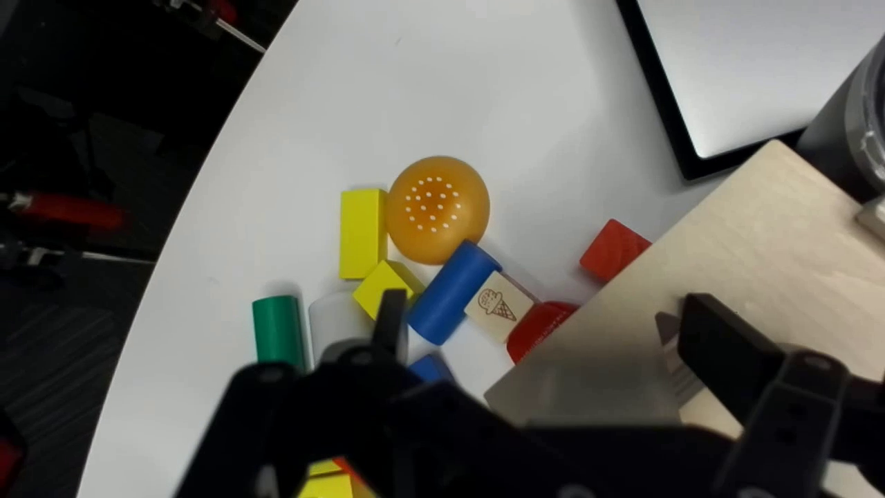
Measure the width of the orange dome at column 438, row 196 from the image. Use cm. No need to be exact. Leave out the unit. 7
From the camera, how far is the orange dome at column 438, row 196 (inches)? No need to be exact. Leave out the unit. 12
